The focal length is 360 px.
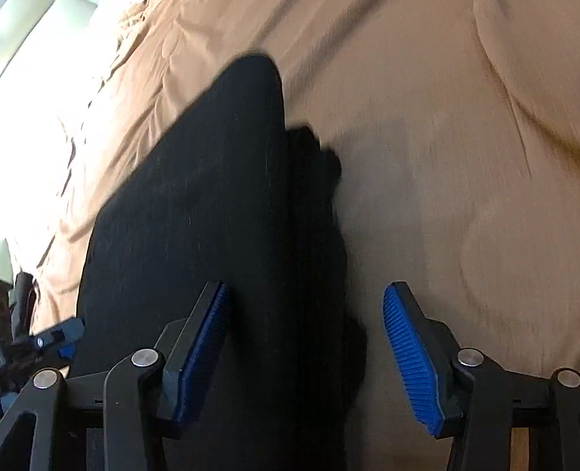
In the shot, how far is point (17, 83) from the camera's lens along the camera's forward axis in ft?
3.04

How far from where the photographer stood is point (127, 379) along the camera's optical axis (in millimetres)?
71

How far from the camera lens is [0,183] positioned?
0.85 m

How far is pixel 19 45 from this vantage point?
0.93m

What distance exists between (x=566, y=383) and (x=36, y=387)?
121mm

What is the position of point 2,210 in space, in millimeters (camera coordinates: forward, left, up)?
(839, 862, 46)

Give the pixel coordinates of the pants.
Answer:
(206, 246)

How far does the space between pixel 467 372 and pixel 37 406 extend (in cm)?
9.5

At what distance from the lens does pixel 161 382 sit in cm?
7.7

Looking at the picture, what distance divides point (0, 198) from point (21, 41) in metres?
0.62

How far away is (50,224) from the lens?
26.55 inches

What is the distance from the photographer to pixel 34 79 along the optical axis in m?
0.98

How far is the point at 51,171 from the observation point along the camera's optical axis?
726 mm

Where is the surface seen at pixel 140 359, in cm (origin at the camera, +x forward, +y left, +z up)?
(7.9, 3.6, -3.0)
